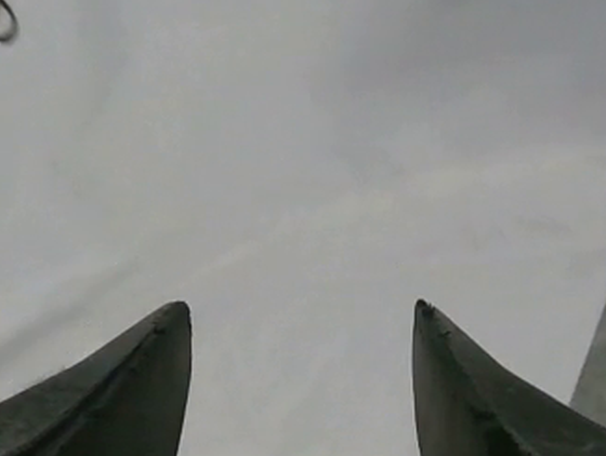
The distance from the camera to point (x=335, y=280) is 25.6 centimetres.
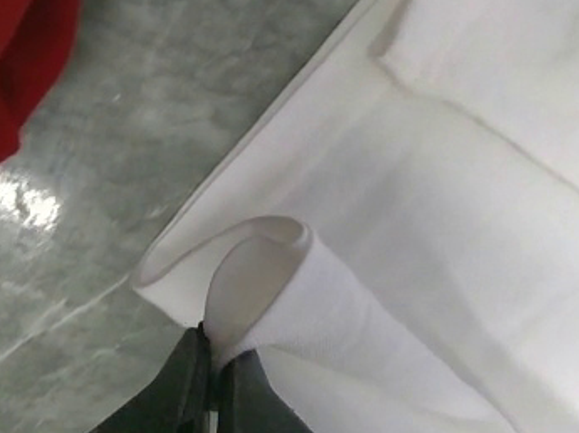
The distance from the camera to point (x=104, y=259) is 20.4 centimetres.
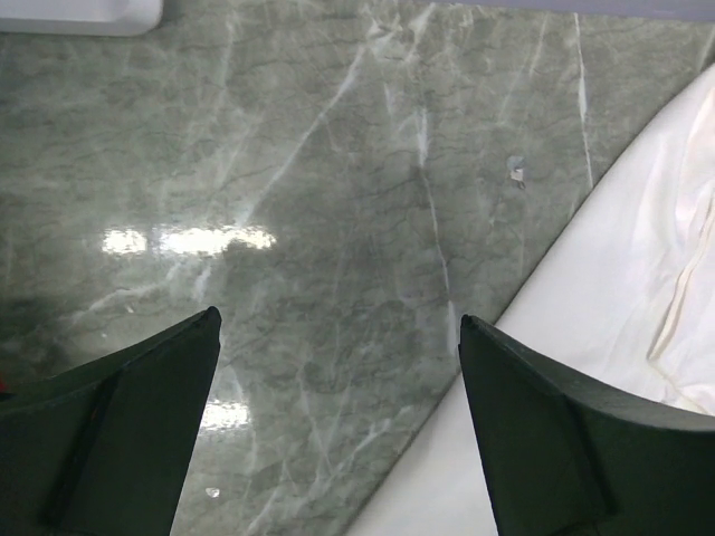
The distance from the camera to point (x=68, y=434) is 7.3 centimetres.
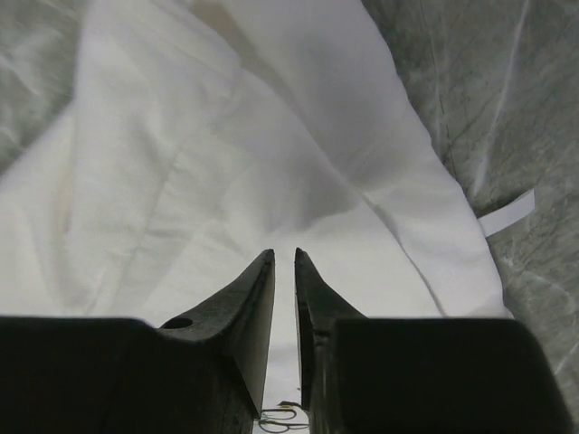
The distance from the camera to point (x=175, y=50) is 11.4 centimetres.
